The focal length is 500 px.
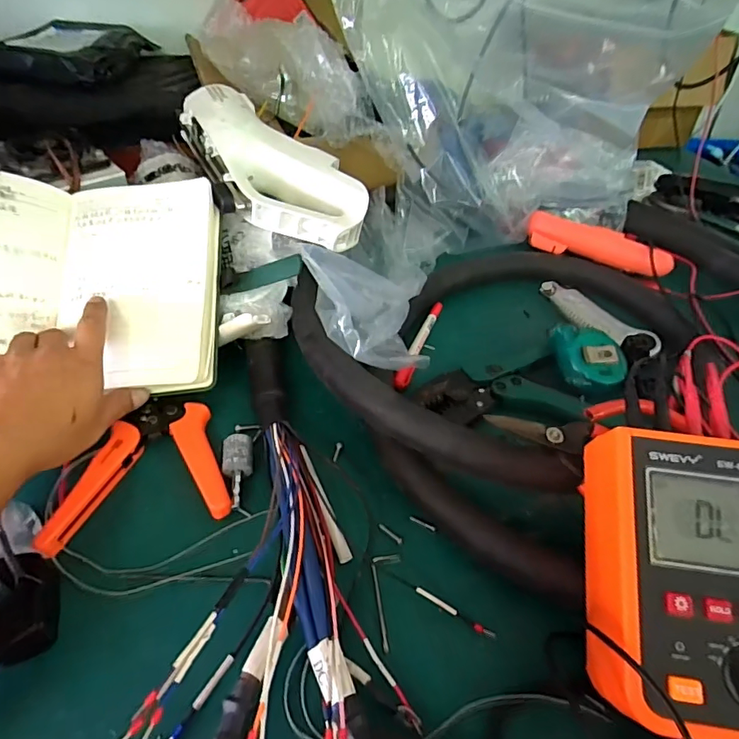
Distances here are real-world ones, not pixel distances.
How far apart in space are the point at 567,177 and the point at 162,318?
1.617ft

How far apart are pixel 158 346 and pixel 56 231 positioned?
166mm

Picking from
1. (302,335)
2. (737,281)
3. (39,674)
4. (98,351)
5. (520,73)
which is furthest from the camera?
(737,281)

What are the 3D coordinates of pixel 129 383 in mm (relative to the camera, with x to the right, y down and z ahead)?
(-199, 11, 415)

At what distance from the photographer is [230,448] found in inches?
15.69

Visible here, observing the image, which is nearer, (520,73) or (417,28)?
(417,28)

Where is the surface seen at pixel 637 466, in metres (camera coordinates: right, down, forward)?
(0.159, 0.057, 0.294)

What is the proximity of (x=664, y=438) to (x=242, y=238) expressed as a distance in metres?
0.407

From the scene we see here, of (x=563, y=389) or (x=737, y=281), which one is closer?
(x=563, y=389)

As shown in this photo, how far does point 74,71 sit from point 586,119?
23.46 inches

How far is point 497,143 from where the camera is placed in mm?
587

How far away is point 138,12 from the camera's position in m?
0.729

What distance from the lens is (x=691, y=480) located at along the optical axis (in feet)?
0.951

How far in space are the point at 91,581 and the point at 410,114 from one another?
1.652 ft

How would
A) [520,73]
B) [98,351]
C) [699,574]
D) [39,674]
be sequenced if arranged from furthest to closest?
1. [520,73]
2. [98,351]
3. [39,674]
4. [699,574]

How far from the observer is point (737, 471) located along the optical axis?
0.289m

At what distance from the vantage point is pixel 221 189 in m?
0.480

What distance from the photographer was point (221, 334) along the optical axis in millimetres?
455

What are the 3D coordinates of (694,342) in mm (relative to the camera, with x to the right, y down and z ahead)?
(321, -27, 488)

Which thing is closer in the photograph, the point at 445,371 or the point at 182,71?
the point at 445,371

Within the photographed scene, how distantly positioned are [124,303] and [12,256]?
113mm

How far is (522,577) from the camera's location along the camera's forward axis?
1.125 feet

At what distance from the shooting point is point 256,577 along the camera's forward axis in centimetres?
34.1
